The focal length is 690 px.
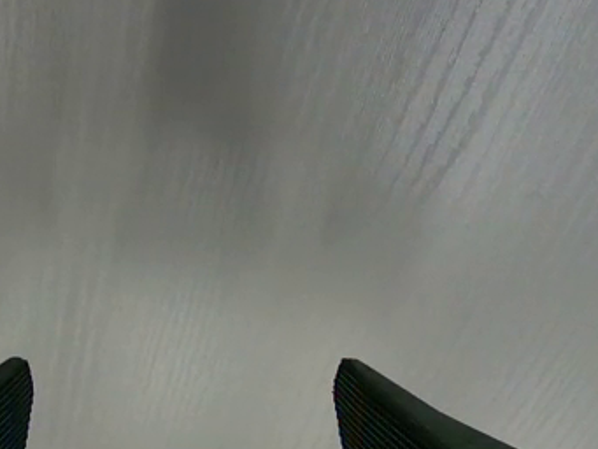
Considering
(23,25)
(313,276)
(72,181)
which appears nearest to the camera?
(23,25)

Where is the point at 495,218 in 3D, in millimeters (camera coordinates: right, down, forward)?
(47, -1, 178)

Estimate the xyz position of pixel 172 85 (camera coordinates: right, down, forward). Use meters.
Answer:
(-0.028, -0.030, 0.152)

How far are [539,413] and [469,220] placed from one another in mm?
78

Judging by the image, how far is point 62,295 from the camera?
18.1 centimetres

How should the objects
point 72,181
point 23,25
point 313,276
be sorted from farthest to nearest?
point 313,276 → point 72,181 → point 23,25

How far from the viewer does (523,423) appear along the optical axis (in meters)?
0.22

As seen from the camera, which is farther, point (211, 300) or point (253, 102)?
point (211, 300)

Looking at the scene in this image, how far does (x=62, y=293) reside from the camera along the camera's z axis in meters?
0.18

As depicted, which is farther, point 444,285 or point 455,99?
point 444,285

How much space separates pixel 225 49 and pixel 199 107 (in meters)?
0.01

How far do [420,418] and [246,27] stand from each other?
0.09 meters

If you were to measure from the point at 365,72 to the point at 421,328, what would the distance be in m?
0.08

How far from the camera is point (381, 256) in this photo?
18.2cm

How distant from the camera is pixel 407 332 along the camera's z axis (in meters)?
0.20

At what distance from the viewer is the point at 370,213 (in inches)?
6.86

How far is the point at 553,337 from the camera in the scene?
20.1 centimetres

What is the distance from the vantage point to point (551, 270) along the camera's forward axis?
0.19 meters

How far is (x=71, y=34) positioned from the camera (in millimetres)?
144

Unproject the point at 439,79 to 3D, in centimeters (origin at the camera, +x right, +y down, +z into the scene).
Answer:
(2.9, -3.1, 15.8)

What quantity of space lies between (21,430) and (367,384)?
0.07 m

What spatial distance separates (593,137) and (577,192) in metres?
0.01

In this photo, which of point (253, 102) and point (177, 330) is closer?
point (253, 102)
